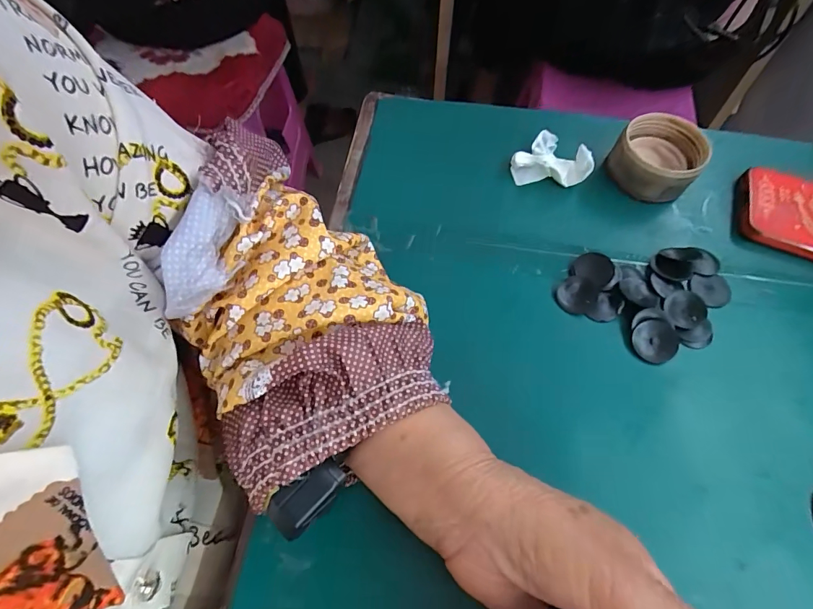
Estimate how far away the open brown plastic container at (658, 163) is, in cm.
33.2
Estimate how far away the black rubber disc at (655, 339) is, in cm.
27.3
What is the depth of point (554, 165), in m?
0.322
